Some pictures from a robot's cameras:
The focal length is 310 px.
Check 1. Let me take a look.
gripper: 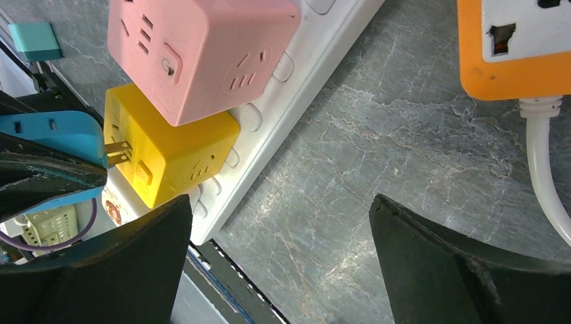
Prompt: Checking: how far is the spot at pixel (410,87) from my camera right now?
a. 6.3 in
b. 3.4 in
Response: a

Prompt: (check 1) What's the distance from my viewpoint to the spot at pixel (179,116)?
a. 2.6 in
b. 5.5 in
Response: b

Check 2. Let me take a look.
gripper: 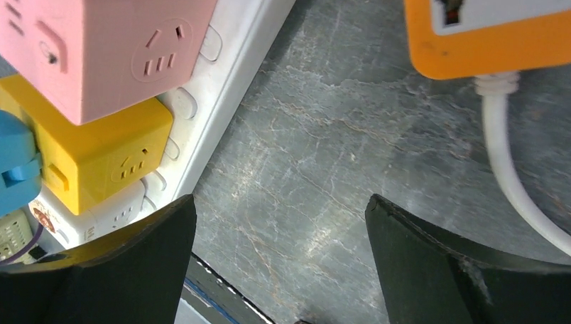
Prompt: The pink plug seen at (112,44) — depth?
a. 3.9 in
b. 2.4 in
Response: a

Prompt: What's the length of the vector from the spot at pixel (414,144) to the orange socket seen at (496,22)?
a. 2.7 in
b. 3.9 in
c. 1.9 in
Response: a

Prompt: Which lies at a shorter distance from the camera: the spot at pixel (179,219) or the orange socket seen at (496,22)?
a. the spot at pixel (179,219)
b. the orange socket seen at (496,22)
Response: b

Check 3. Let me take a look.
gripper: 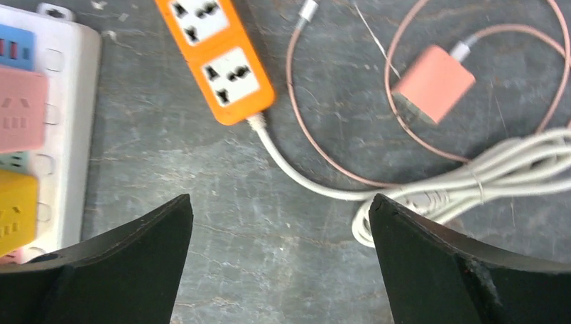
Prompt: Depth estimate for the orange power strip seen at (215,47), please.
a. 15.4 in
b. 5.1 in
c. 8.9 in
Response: c

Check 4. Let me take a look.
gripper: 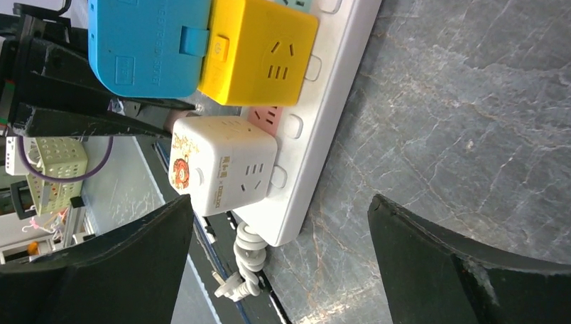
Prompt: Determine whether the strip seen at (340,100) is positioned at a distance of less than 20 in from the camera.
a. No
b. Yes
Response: b

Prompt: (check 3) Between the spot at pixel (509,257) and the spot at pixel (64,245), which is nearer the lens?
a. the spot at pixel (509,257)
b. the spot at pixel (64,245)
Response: a

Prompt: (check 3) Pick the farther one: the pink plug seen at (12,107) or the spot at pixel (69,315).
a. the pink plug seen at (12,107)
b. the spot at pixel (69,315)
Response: a

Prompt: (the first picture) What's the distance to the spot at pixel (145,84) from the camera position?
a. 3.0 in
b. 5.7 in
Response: b

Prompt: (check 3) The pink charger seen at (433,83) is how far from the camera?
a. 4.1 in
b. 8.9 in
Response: b

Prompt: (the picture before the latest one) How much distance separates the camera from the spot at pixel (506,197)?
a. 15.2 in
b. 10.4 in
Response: b

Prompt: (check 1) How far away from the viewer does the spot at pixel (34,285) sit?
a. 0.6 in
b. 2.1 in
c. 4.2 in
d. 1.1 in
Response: b

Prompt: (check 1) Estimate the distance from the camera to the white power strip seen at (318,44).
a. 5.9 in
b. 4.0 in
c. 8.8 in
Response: a

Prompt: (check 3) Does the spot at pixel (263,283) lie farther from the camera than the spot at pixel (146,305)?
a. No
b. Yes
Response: b

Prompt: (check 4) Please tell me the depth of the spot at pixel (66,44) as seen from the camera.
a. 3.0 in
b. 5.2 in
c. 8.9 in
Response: c

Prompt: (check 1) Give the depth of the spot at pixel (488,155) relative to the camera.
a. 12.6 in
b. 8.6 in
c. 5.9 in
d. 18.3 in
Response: c

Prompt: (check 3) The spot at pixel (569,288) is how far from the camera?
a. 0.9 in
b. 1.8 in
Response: b

